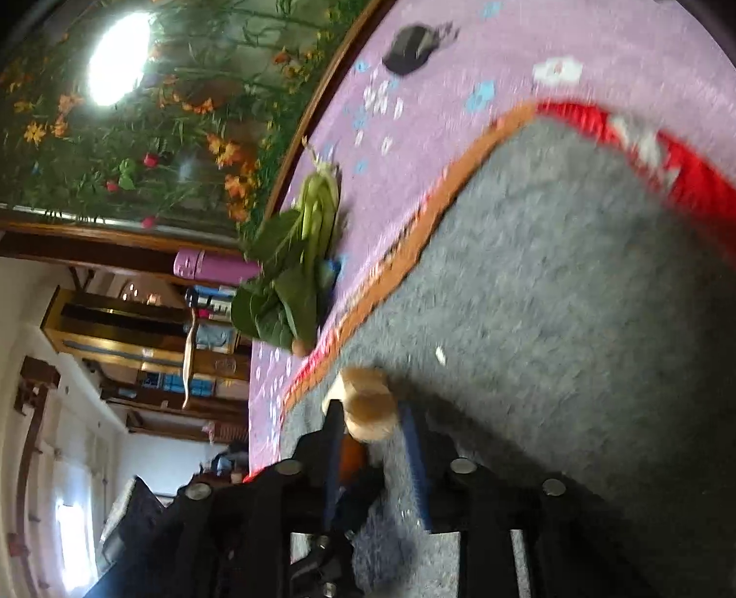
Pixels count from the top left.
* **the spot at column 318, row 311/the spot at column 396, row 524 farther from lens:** The spot at column 318, row 311.
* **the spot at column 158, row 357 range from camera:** 1.954 meters.
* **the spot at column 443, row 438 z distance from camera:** 0.091 meters.
